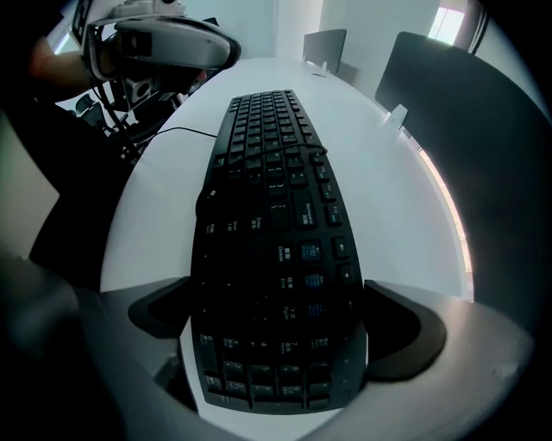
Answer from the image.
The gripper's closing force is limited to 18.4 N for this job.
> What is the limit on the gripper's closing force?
The closing force is limited to 18.4 N.
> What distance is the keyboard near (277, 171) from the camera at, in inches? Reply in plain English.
Around 4.7 inches.
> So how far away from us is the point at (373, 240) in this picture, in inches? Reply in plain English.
It's 4.5 inches away.
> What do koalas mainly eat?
Koalas mainly eat eucalyptus leaves.
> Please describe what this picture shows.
A wide-angle gripper view shows a black keyboard lying lengthwise on a white table, with gripper fingers on either side of its near end, dark panels to the right and another device at the upper left.
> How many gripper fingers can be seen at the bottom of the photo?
Two fingers.
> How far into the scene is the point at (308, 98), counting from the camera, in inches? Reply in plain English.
That's 9.5 inches.
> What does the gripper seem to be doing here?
It seems to be gripping or about to grip a keyboard on the table.
